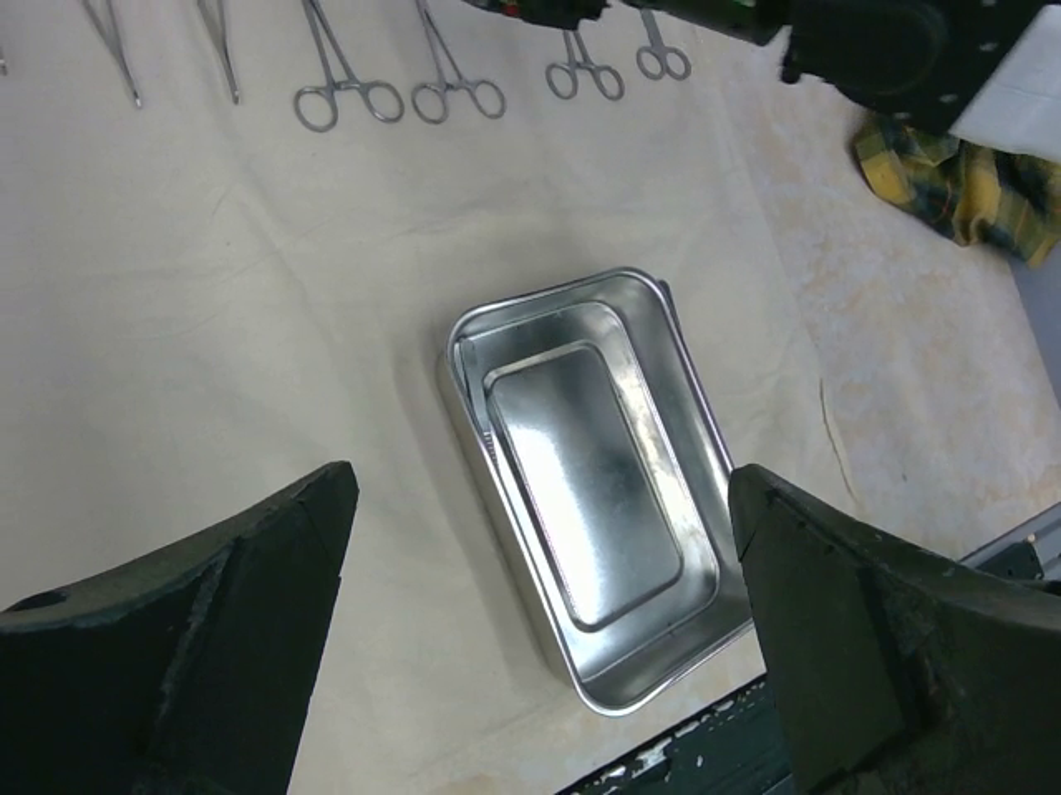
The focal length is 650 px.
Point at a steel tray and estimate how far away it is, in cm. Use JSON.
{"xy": [594, 448], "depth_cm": 42.5}
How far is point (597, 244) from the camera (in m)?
0.460
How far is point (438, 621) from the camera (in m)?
0.359
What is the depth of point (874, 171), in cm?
61.1
